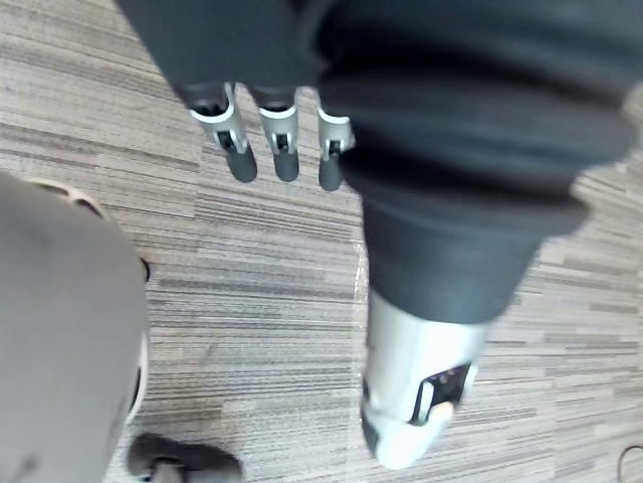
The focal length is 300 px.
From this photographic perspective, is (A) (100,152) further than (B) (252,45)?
Yes

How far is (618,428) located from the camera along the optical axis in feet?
2.885

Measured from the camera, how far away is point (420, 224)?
0.212ft

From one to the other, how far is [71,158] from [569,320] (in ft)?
3.711

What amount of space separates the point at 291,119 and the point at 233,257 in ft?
1.301

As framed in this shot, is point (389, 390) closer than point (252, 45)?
No

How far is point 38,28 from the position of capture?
42.2 centimetres

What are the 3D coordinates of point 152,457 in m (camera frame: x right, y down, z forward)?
(-0.259, 0.301, 0.444)

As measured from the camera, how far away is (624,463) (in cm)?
88.5

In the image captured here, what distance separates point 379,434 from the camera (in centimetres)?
14.7

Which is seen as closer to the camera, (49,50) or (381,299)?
(381,299)

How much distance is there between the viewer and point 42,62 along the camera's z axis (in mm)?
422

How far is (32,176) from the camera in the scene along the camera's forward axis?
413 millimetres

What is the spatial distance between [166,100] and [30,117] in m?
0.176

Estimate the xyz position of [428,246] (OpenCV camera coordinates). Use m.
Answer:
(0.022, -0.001, 0.068)

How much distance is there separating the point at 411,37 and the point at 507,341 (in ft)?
2.747

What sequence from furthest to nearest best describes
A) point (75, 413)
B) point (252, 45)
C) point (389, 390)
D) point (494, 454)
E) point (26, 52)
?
point (494, 454) → point (26, 52) → point (75, 413) → point (389, 390) → point (252, 45)

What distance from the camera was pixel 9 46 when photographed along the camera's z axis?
0.407m

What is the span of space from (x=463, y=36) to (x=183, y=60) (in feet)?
0.202

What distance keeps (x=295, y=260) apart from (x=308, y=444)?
0.321 m

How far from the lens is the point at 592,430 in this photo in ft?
2.729

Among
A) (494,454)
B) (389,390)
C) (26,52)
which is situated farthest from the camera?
(494,454)

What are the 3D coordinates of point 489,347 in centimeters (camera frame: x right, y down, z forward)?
(37.3, 22.6, 71.2)
